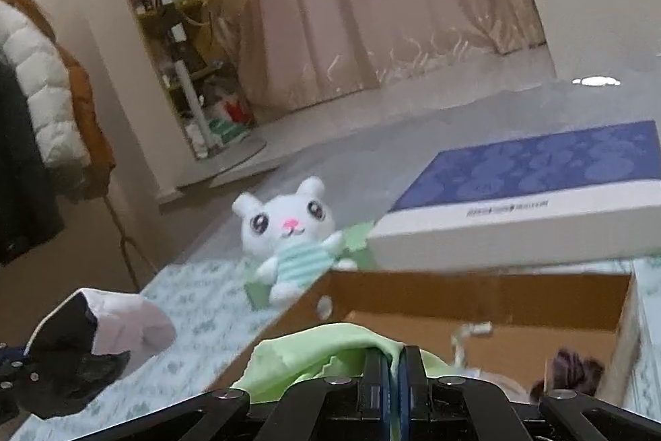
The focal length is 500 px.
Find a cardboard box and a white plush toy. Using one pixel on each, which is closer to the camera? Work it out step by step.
Cardboard box: pixel (587, 313), depth ≈ 41.1 cm
White plush toy: pixel (289, 231), depth ≈ 61.3 cm
Compare the depths: 41.1 < 61.3
Closer: cardboard box
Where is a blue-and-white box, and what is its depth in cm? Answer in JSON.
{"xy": [580, 194], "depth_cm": 52.1}
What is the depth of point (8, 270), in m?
1.193
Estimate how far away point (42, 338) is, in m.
0.240
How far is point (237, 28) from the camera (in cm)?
214.2
